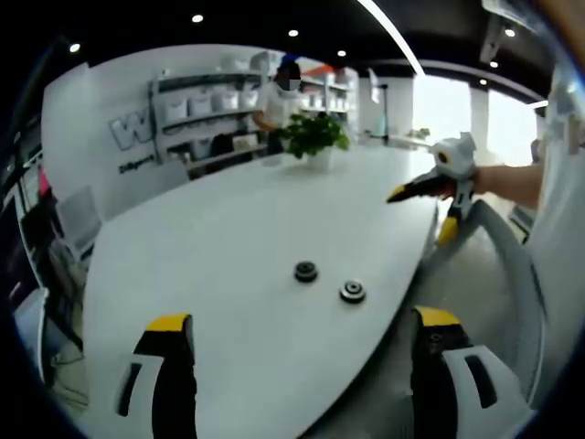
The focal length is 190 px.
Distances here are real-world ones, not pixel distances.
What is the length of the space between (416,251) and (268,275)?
32.6cm

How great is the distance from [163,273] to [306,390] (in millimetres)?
388

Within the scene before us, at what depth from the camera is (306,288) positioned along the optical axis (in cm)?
32.6

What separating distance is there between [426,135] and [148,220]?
469.0cm

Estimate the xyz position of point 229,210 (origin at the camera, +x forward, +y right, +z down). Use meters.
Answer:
(0.621, -0.229, -0.047)

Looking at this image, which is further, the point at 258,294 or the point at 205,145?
the point at 205,145

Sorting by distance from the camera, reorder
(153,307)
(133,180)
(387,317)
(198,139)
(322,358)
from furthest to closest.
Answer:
1. (198,139)
2. (133,180)
3. (153,307)
4. (387,317)
5. (322,358)

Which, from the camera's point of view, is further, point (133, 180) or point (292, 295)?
point (133, 180)

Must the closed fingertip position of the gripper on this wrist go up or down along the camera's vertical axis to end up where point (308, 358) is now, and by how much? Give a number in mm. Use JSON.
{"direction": "down", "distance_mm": 120}

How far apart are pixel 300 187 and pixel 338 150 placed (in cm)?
89.7

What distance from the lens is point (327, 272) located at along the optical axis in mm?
358

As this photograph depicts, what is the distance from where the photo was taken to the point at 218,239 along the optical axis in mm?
478

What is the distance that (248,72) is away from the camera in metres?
1.830

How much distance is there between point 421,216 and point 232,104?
91.01 inches

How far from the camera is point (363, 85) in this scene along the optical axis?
4.040 m

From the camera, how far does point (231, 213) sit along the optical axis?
0.604 m

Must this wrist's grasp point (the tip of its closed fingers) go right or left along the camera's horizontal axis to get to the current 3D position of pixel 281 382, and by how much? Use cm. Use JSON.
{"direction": "left", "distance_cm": 2.5}

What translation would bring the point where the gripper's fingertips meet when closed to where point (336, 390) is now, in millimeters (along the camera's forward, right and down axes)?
(56, 44, 145)

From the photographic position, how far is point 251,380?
188 millimetres

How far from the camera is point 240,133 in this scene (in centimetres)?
262.9

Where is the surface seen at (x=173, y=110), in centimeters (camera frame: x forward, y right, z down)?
(142.9, -128.6, -117.8)

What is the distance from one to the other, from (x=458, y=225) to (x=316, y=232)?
32.3 centimetres

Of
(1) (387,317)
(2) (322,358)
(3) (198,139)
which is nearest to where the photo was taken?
(2) (322,358)

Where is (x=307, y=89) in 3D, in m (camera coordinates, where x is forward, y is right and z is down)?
(2.944, 0.171, -2.496)

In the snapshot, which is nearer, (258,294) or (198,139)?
(258,294)

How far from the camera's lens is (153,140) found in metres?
1.749

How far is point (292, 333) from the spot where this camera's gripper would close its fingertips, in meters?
0.170
